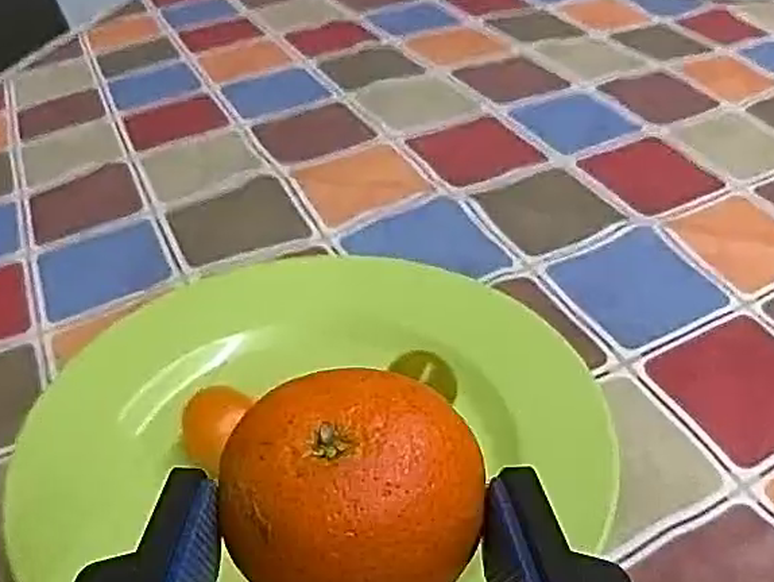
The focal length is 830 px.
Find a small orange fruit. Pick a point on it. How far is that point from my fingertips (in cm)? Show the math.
Where the fingertips would meet: pixel (358, 494), depth ≈ 12.9 cm
Small orange fruit: pixel (349, 477), depth ≈ 10.7 cm
Forward = object depth - fingertip depth = 10.7 - 12.9 = -2.2 cm
Right of the fingertips ≈ -0.1 cm
Down from the fingertips ≈ -0.9 cm
Total distance = sqrt(forward^2 + right^2 + down^2) = sqrt((-2.2)^2 + (-0.1)^2 + (-0.9)^2) = 2.4 cm
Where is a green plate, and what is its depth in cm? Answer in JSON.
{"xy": [103, 434], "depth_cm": 30.7}
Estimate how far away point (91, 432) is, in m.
0.306
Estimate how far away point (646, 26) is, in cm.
64.3
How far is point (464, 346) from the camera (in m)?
0.327
